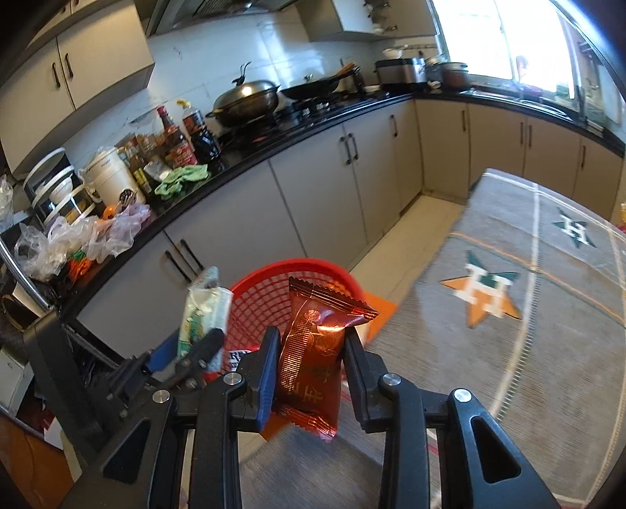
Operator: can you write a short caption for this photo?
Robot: a gripper holds up a shiny wrapped packet in a kitchen with grey cabinets.
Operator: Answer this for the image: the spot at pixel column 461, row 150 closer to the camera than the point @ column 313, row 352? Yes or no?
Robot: no
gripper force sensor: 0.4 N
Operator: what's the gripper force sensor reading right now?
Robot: 0.4 N
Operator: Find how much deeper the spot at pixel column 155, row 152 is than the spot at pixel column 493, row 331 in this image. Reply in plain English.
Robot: I'd say 520 mm.
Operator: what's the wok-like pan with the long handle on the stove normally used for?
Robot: it's normally used for frying or stir-frying food.
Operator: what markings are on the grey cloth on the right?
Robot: it has star shapes with a letter h on them, plus pale stripes.
